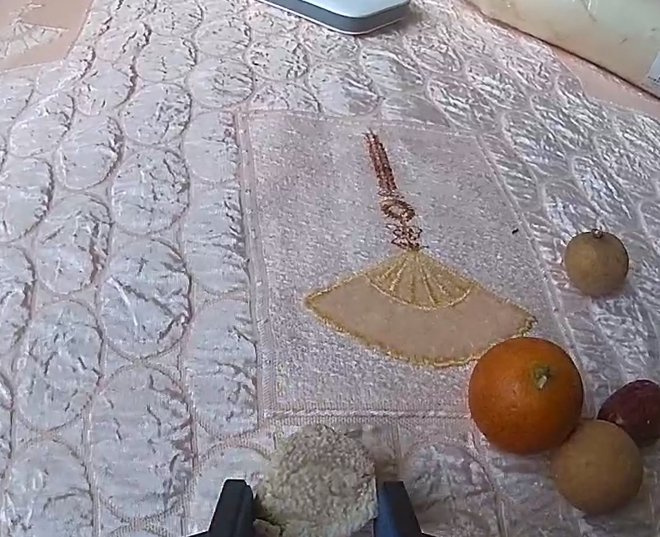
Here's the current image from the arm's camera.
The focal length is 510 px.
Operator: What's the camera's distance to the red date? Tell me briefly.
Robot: Depth: 133 mm.
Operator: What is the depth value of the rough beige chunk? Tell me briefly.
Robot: Looks like 111 mm.
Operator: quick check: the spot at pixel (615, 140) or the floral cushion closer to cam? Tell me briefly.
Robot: The camera can't see the floral cushion from here.
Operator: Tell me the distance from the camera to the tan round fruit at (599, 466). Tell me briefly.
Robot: Somewhere near 117 mm.
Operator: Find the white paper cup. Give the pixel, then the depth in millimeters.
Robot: I don't see a white paper cup.
